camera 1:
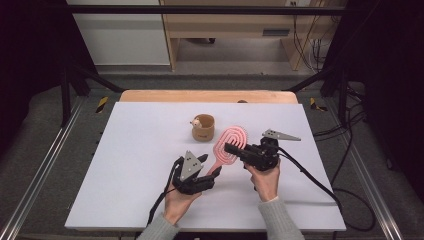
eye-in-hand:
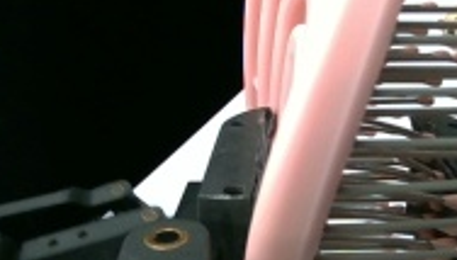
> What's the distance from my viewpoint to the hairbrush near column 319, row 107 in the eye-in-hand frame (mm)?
59mm
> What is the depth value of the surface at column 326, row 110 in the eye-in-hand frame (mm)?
59mm
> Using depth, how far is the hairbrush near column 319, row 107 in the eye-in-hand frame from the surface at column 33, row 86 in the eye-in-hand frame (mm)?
1228mm
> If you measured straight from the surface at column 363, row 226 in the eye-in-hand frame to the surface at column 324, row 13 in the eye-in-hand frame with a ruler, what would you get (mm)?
34mm
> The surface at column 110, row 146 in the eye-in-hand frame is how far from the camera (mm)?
1334mm
